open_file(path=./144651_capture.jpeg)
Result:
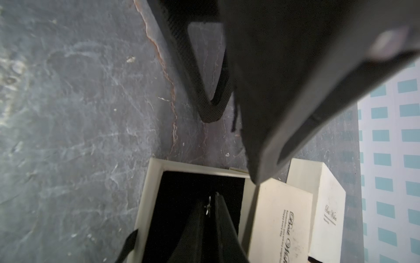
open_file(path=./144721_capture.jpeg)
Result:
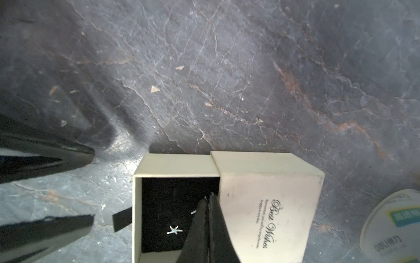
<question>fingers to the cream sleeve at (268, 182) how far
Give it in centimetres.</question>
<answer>approx. 4.4 centimetres</answer>
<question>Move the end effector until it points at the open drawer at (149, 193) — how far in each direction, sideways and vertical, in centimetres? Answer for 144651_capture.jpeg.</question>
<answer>3.5 centimetres to the left, 1.6 centimetres up</answer>
